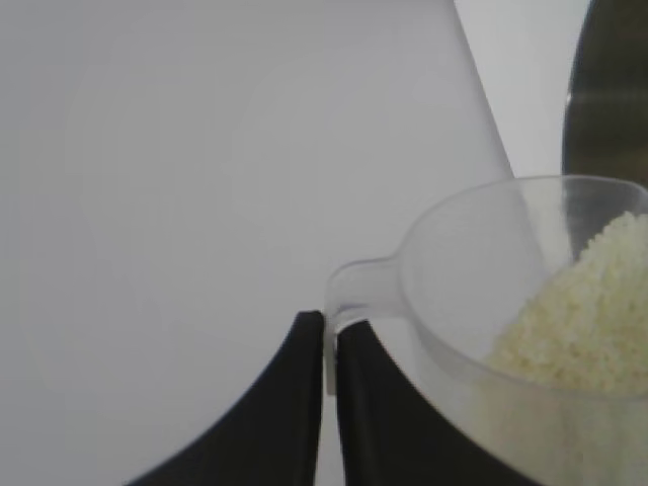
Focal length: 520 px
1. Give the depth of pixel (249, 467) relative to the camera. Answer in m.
Pixel (249, 467) sits about 0.063m away.
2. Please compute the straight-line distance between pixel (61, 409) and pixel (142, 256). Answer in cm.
Roughly 15.2cm in a straight line.
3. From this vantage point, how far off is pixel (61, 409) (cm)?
About 47.6cm from the camera.
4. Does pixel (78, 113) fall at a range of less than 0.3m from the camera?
nope
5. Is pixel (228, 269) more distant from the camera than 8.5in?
yep
